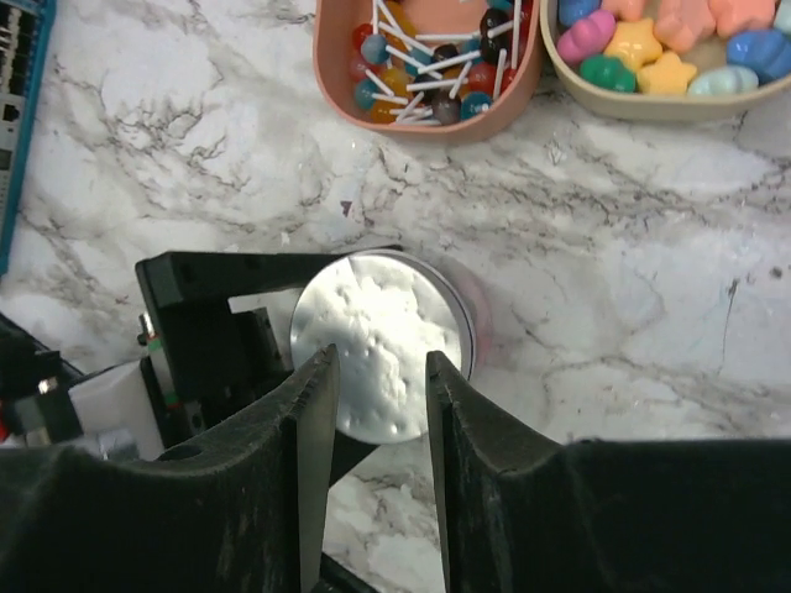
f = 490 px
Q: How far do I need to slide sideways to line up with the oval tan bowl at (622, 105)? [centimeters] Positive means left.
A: -9.5
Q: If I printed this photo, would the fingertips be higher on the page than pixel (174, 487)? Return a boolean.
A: true
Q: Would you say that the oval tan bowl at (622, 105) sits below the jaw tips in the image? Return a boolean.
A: false
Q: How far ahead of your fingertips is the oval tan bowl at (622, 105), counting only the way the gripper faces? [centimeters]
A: 10.0
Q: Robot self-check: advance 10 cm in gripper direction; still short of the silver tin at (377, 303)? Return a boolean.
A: false
